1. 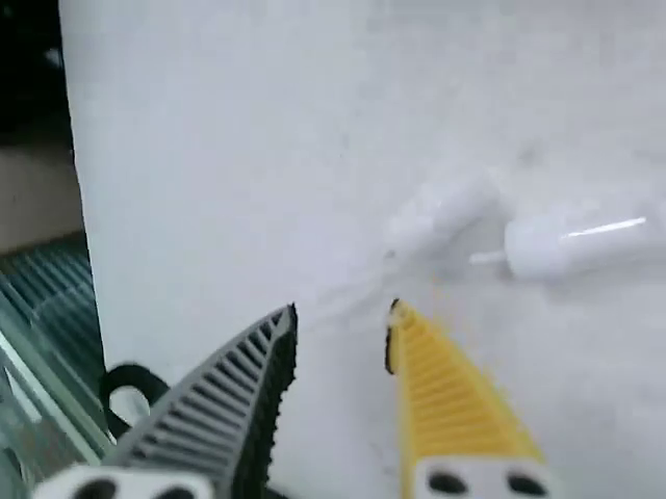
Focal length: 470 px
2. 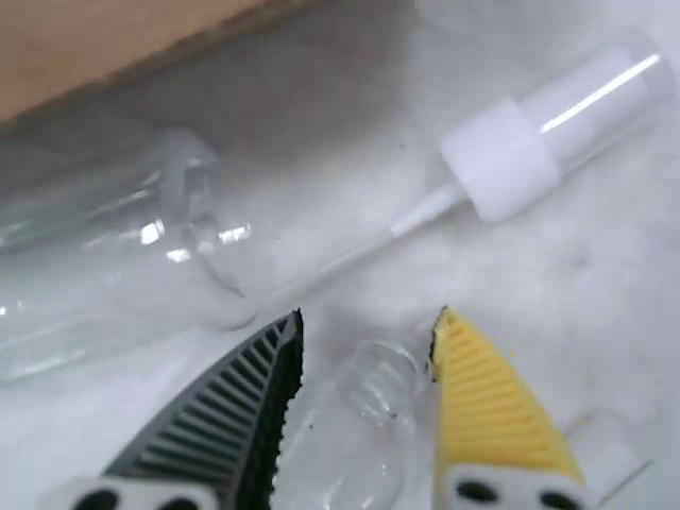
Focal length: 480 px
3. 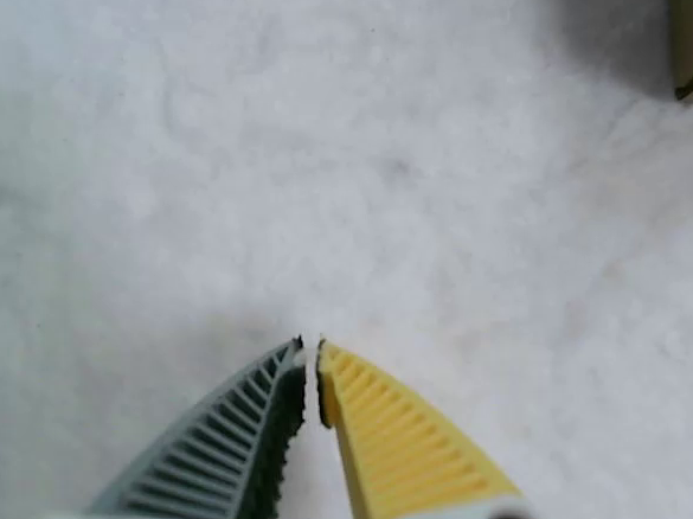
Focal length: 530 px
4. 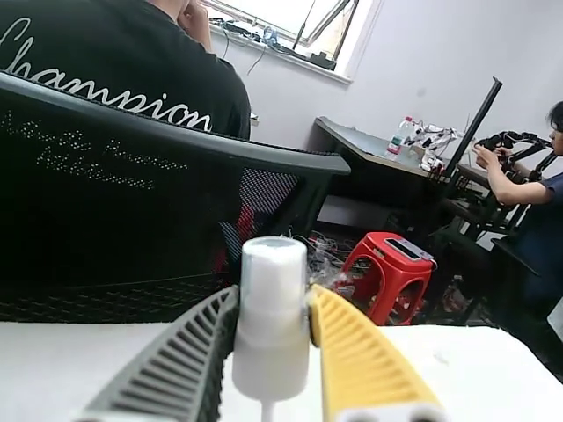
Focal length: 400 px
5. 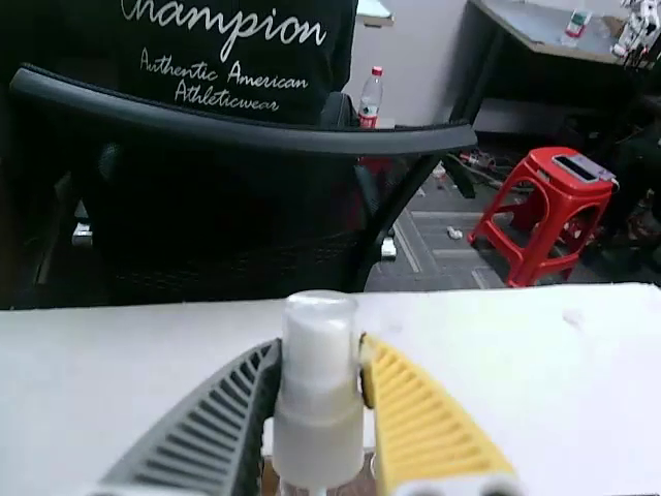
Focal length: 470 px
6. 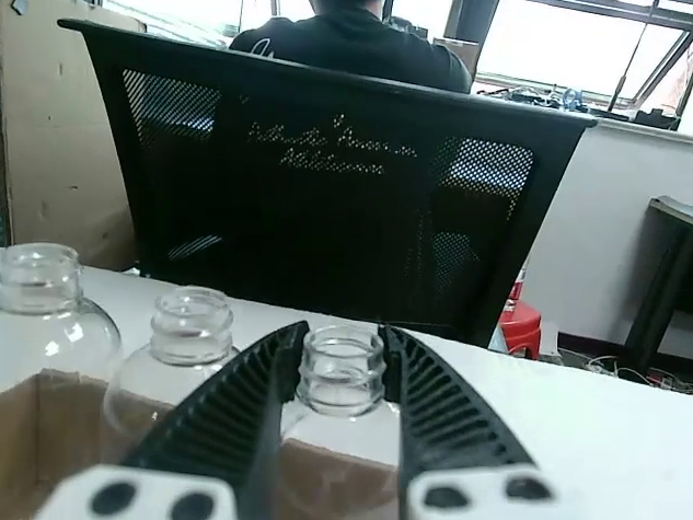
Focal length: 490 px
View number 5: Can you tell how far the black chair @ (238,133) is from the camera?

Approximately 16.8 in.

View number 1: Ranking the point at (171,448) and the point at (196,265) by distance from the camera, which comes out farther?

My answer is the point at (196,265).

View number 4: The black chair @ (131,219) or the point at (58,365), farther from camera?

The black chair @ (131,219), it's more distant.

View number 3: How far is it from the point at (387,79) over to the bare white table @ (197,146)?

approx 2.4 in

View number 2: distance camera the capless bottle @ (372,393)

6.1 in or so.

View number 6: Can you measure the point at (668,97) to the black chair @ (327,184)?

approx 75.3 in

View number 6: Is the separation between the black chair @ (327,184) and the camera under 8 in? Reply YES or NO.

NO

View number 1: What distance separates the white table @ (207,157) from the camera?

It's roughly 11.3 in from the lens.

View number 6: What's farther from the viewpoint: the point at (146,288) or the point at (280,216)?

The point at (280,216) sits farther back.

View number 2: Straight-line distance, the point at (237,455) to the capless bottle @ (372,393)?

Close to 3.0 in.

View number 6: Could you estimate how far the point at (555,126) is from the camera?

Depth: 14.5 in.

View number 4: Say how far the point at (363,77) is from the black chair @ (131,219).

Around 75.9 in.

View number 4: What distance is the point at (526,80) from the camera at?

The camera is 96.9 in from the point at (526,80).

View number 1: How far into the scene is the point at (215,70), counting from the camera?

I'd estimate 10.4 in.

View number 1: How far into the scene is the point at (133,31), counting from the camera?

Somewhere near 12.0 in.

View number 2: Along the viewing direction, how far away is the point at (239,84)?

Depth: 4.9 in.

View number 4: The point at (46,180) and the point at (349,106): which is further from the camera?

That's the point at (349,106).

